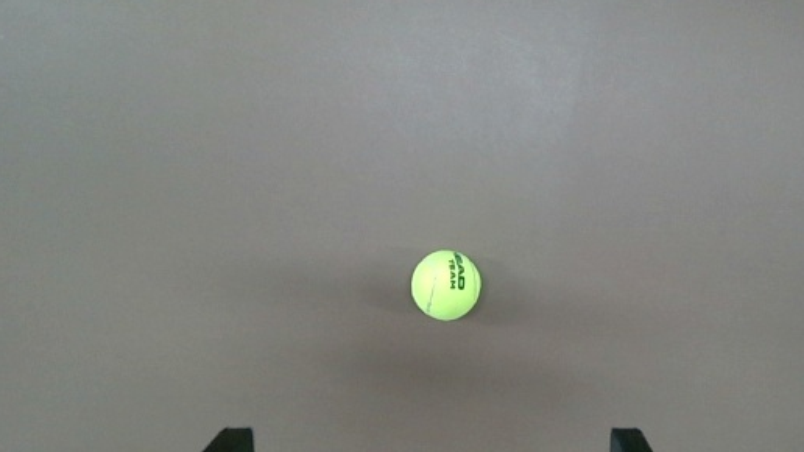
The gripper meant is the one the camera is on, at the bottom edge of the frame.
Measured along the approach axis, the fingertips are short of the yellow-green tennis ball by 39 cm.
